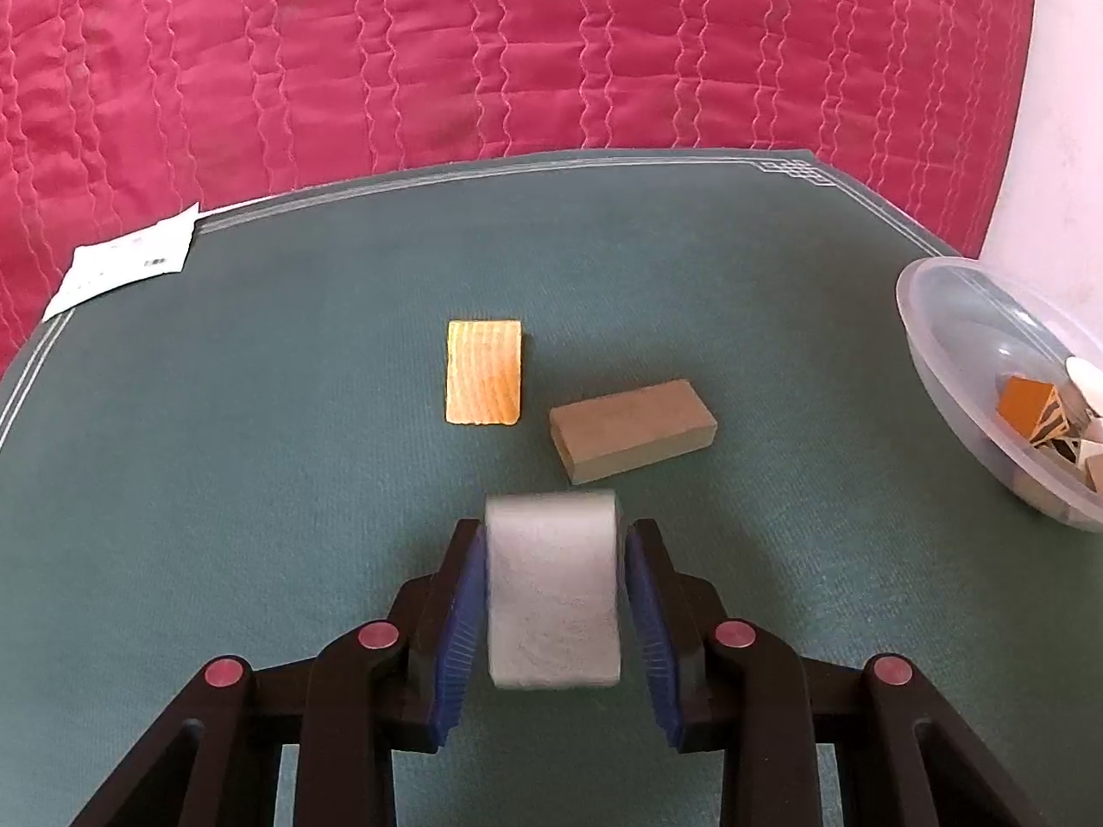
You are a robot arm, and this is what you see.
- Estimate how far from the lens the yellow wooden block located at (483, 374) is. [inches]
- That's 8.3 in.
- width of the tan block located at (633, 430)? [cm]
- About 3.0 cm, judging by the image.
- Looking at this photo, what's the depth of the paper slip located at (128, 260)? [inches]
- The camera is 12.5 in from the paper slip located at (128, 260).
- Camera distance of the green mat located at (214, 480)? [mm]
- 186 mm or so.
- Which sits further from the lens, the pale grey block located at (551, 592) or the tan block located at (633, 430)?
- The tan block is farther.
